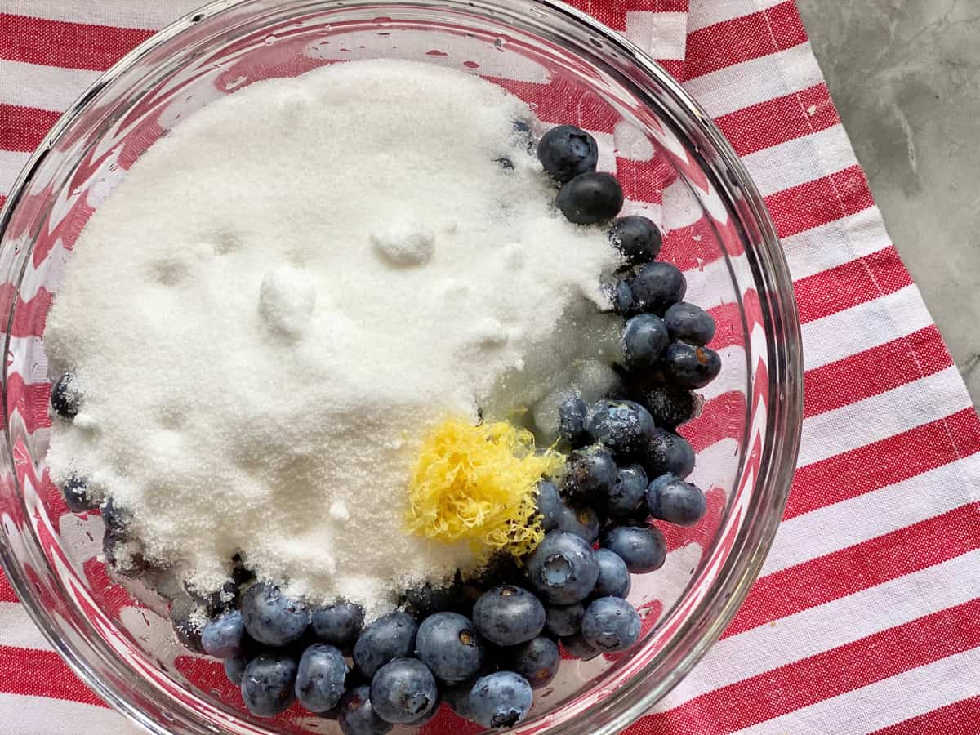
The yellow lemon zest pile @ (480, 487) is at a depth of 31.3 cm.
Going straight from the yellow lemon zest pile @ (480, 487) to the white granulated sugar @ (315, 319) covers 5.5 cm.
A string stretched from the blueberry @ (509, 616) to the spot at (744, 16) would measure 19.6 cm.
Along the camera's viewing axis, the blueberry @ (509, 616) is 31.8 cm out.
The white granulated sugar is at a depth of 32.7 cm.
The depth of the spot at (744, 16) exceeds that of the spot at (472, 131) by 6.3 cm.
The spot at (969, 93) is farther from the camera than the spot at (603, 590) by 10.3 cm.
